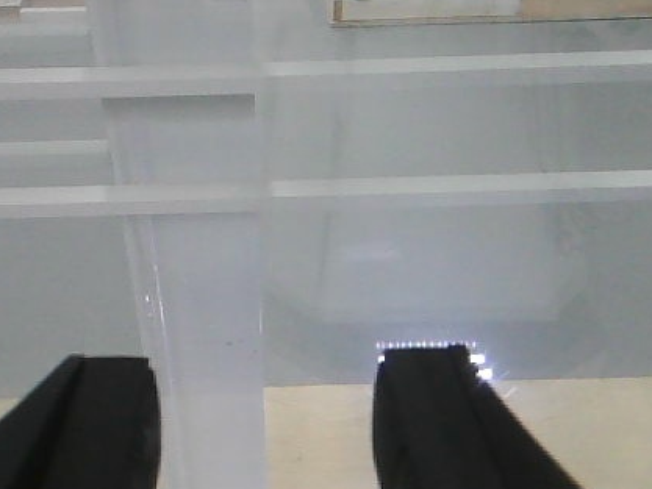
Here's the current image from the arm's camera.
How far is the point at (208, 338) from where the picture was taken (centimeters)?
49.5 cm, roughly.
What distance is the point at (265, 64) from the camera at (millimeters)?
Close to 346 mm.
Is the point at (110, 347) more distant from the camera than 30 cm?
Yep.
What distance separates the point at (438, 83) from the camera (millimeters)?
Estimated at 354 mm.
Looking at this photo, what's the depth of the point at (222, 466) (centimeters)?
52.8 cm.
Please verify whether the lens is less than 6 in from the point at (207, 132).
Nope.
